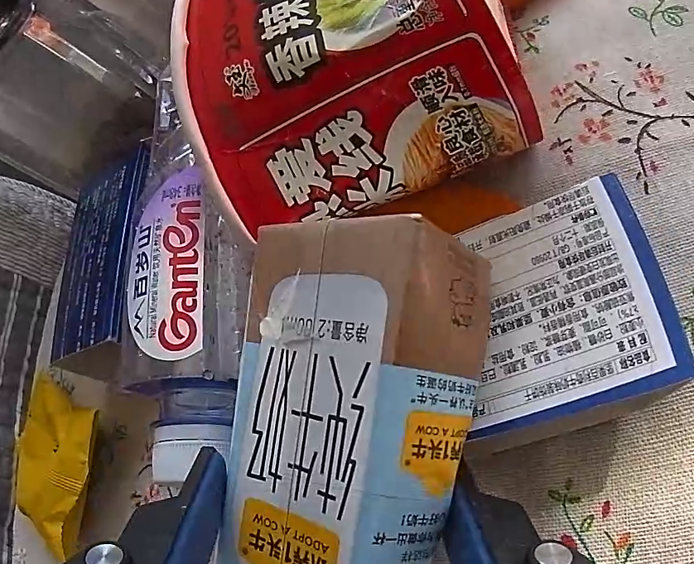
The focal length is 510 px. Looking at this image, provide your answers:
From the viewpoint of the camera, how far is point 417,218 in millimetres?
94

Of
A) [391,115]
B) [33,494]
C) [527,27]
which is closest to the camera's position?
[391,115]

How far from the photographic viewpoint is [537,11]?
171mm

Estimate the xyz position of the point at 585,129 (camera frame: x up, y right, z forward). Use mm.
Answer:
(49, 74, 142)

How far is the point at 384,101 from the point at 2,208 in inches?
12.18

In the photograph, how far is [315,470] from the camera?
3.64 inches

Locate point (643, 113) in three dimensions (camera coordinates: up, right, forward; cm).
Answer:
(5.3, 9.0, 13.1)

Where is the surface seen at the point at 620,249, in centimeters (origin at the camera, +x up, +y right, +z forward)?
(0.9, 6.3, 10.5)

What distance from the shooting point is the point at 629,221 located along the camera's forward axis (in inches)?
4.21

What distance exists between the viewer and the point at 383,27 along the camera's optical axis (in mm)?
107

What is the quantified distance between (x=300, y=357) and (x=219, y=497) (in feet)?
0.119

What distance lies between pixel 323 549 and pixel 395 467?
0.022 m

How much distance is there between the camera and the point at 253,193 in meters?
0.131

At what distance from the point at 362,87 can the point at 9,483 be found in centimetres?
31.4

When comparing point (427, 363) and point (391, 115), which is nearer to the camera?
point (427, 363)

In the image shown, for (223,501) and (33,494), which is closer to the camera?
(223,501)

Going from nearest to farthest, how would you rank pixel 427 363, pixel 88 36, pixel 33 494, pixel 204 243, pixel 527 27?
1. pixel 427 363
2. pixel 204 243
3. pixel 527 27
4. pixel 33 494
5. pixel 88 36

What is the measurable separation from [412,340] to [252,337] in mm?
39

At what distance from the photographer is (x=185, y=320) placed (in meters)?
0.135

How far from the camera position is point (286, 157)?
0.128 metres

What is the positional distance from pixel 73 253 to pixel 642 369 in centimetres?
23.8

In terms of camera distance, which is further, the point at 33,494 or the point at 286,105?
the point at 33,494

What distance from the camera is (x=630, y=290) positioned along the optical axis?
0.100m
